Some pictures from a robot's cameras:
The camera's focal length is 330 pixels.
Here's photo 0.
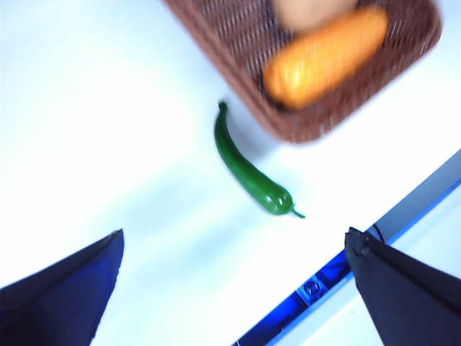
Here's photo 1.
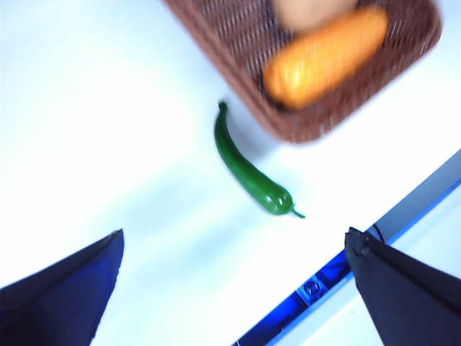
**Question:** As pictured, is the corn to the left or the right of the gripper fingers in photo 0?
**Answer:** right

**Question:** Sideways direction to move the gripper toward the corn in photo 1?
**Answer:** right

